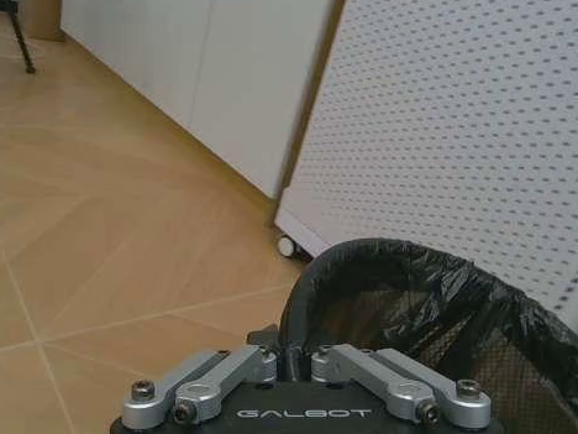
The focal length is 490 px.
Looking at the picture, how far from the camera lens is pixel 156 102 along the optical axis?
1.445 m

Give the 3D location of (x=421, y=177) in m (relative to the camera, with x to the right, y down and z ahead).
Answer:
(0.203, -0.060, 0.757)

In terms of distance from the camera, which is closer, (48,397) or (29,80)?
(48,397)

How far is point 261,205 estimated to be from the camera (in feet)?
3.794

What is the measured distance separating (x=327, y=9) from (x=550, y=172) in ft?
1.663

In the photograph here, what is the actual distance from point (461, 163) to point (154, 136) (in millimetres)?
958

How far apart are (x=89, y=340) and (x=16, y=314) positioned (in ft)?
0.375

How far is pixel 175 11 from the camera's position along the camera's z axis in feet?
4.326

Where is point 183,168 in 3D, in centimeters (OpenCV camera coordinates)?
(-27.4, -12.4, 124.9)

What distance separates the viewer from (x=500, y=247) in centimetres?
67.2

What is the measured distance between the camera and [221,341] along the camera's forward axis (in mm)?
731

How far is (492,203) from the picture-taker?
676 mm

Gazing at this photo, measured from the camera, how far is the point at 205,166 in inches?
51.09

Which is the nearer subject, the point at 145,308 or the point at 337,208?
the point at 145,308

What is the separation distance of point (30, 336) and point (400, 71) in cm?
67.0

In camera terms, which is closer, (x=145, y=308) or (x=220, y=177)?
(x=145, y=308)

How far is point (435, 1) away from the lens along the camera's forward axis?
0.720 metres
